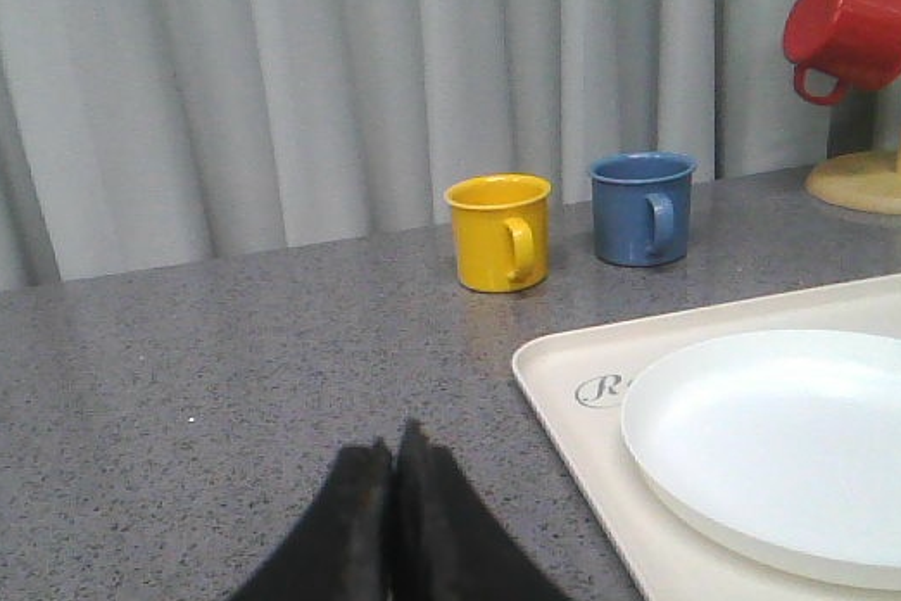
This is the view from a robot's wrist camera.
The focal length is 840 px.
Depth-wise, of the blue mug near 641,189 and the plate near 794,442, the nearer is the plate.
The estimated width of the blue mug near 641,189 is 6.9 cm.
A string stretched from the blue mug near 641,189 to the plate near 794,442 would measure 24.9 cm.
